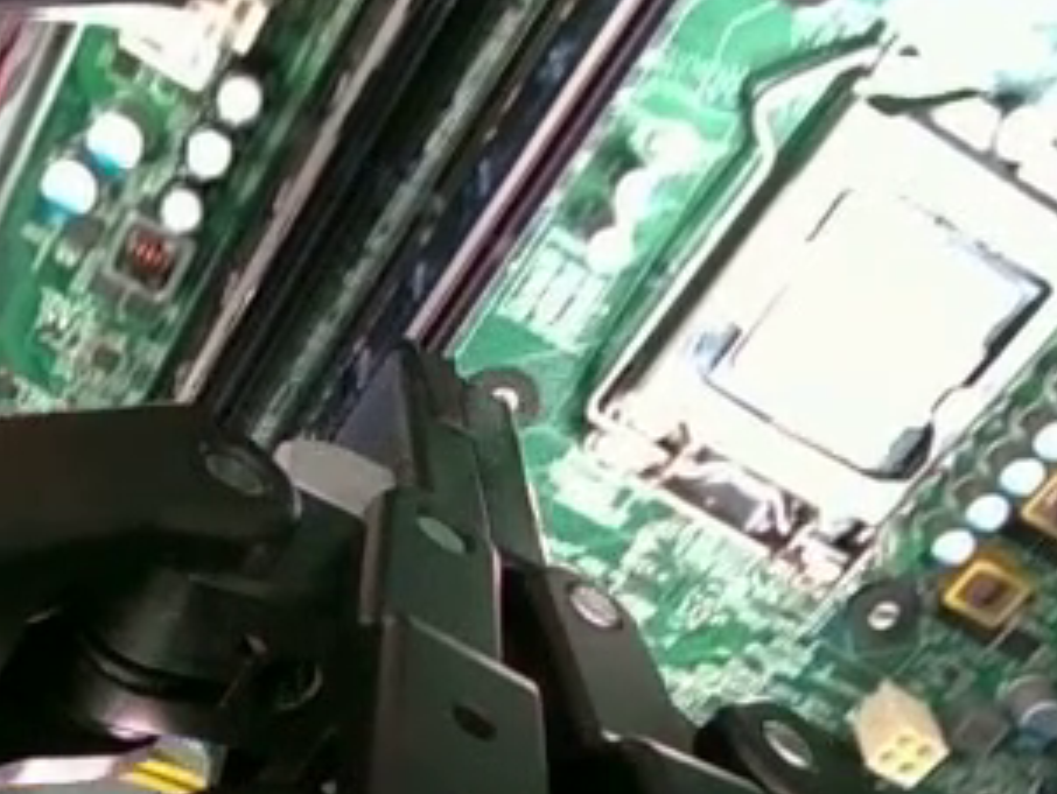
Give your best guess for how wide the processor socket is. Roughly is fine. approximately 7 cm
